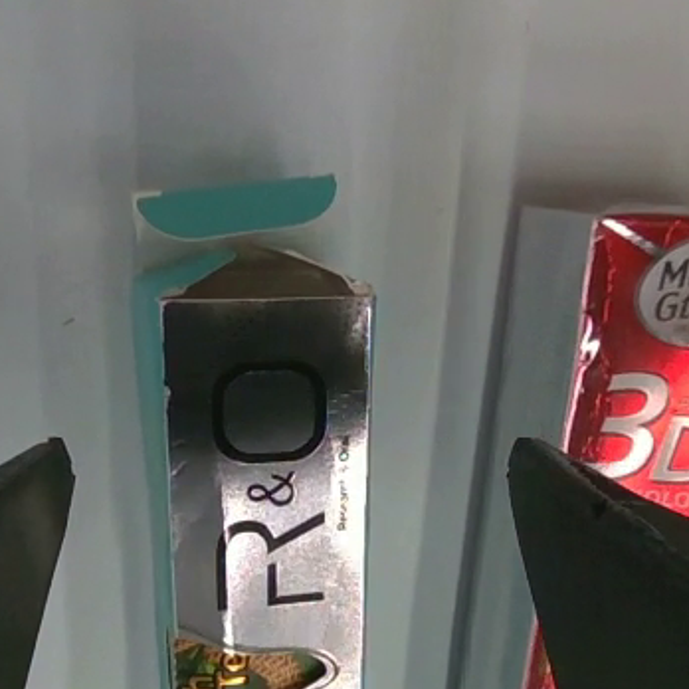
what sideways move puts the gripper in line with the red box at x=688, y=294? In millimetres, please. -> 93 mm to the right.
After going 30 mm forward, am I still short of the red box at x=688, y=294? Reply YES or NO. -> YES.
